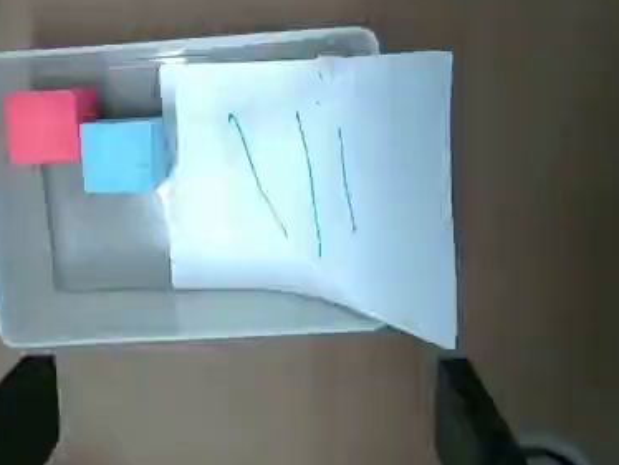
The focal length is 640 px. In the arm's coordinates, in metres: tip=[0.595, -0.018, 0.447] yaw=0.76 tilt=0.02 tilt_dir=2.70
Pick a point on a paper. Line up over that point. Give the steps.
Paper: at (391, 202)
Spot straight below the gripper: (286, 161)
Error right in the image ≈ 0.082 m
Error up in the image ≈ -0.020 m
Image right, in the arm's axes = (cos(yaw), sin(yaw)) = (cos(0.76), sin(0.76)) = (0.725, 0.689)
Image up, in the arm's axes = (-sin(yaw), cos(yaw)) = (-0.689, 0.725)
Move = error right × image right + error up × image up = 0.082 × (0.725, 0.689) + (-0.020) × (-0.689, 0.725) = (0.073, 0.042) m
Target = tip + move = (0.595, -0.018) + (0.073, 0.042) = (0.668, 0.024) m
Length of the move = √(0.073² + 0.042²) = 0.084 m
Lined up to begin with (within 0.02 m)? 0.084 ≥ 0.02, so no
